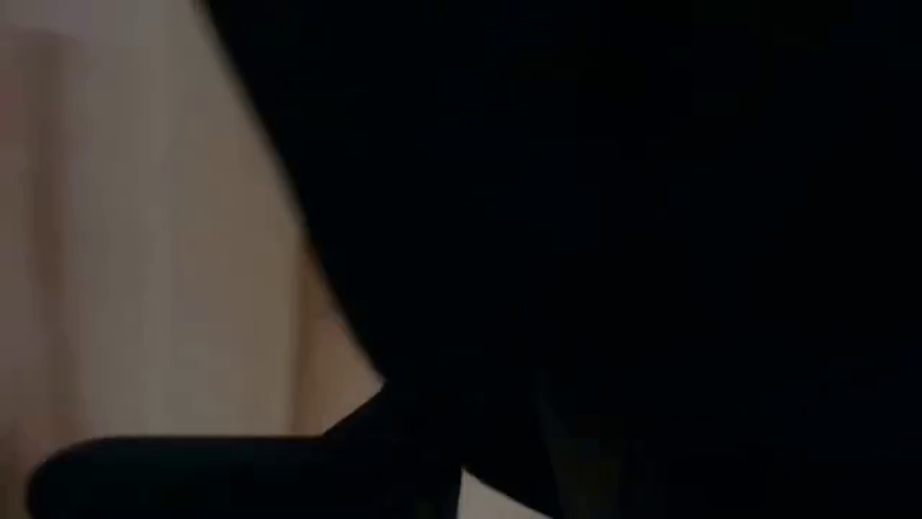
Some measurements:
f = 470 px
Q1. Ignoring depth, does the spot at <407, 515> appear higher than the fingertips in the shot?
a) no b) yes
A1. a

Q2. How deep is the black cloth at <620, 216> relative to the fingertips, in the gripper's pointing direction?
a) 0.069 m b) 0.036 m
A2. b

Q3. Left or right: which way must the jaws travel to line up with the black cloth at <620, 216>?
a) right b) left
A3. a

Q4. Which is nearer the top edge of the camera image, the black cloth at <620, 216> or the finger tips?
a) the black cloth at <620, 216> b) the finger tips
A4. a

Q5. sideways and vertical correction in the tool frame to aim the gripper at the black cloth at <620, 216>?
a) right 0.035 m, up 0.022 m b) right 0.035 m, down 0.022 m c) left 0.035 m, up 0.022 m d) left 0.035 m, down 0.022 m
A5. a

